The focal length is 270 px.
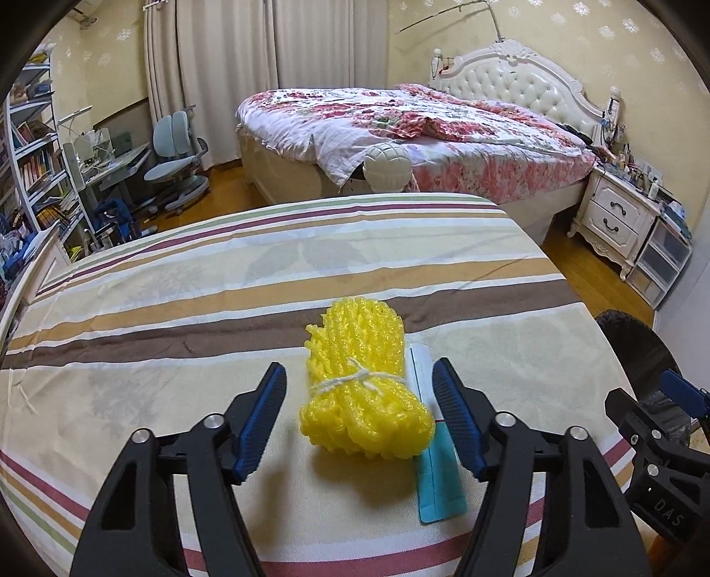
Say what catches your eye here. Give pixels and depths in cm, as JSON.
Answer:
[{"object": "floral cover", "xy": [422, 129], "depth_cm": 54.8}, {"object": "striped table", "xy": [178, 311], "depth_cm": 18.0}]

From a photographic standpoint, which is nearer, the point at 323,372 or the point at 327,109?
the point at 323,372

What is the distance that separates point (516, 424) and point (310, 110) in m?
1.097

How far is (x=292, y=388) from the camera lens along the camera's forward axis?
0.460ft

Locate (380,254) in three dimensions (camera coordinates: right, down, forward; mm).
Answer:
(18, -36, 220)

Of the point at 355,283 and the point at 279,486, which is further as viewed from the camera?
the point at 355,283

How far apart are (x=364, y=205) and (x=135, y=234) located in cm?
180.6

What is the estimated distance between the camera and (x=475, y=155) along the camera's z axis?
580 millimetres

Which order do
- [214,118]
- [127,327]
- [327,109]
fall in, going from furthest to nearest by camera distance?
[214,118] → [327,109] → [127,327]

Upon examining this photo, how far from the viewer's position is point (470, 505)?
0.305 feet

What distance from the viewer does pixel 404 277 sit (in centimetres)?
20.1

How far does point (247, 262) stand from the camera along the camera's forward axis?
0.219 metres

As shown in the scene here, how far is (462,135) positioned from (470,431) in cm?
76.7

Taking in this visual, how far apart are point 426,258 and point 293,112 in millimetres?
980

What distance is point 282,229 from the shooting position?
252mm

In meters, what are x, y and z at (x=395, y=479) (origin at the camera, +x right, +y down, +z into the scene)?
(0.017, 0.084, 0.106)

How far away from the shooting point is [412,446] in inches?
3.40

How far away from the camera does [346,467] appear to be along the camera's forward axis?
111 mm
